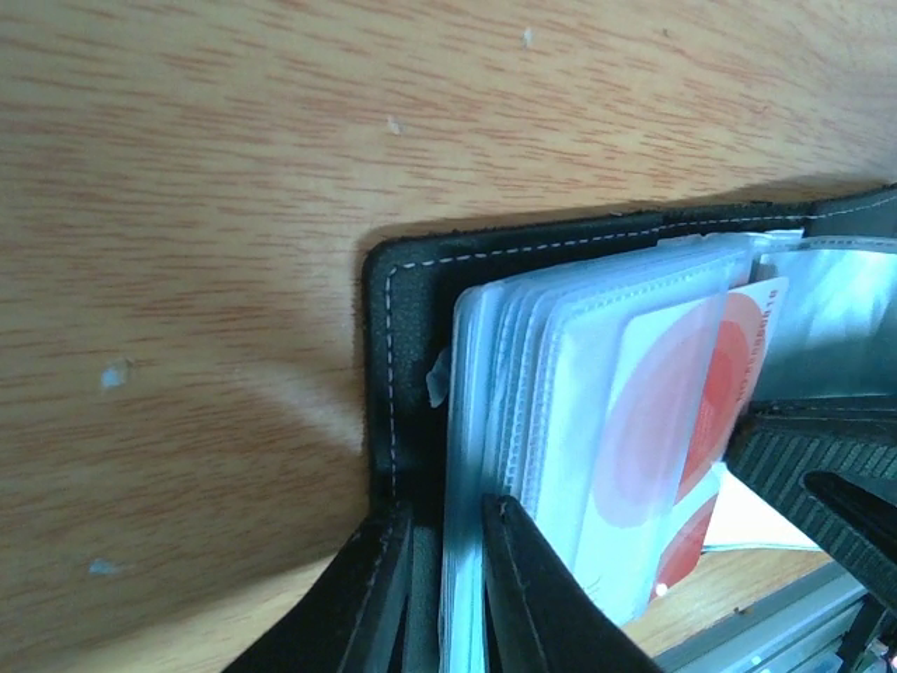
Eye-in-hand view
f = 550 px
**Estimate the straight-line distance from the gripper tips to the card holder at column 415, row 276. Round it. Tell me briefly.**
Right now, the card holder at column 415, row 276 is 5 centimeters from the gripper tips.

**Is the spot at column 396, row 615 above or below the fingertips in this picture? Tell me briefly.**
The spot at column 396, row 615 appears below the fingertips in the picture.

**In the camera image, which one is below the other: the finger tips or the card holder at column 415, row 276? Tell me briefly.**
The finger tips appear below the card holder at column 415, row 276 in the camera image.

